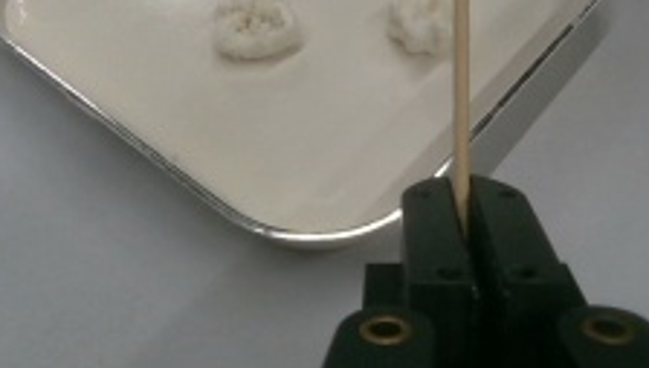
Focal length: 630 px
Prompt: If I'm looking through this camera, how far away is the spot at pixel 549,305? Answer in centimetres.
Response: 7.0 cm

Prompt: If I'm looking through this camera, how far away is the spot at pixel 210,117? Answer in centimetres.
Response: 17.2 cm

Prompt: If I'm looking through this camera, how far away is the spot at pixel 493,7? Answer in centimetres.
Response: 19.7 cm

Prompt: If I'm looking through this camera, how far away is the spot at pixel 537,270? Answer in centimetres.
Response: 7.3 cm

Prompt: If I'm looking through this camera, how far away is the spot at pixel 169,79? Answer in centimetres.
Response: 17.9 cm

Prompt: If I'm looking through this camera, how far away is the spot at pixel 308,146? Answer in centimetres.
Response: 16.6 cm

